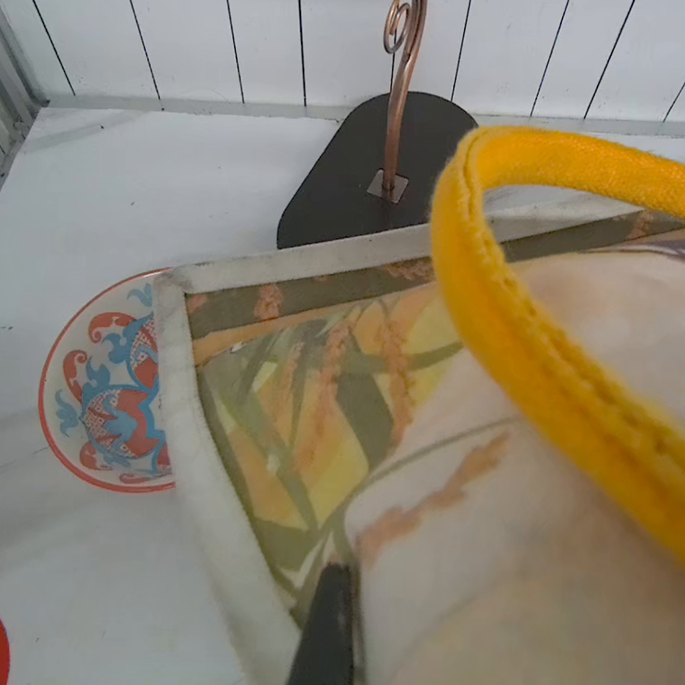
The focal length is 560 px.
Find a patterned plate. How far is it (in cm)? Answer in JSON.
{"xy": [98, 379], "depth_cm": 30.5}
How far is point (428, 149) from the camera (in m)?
0.435
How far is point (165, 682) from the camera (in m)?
0.261
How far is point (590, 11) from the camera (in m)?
0.437
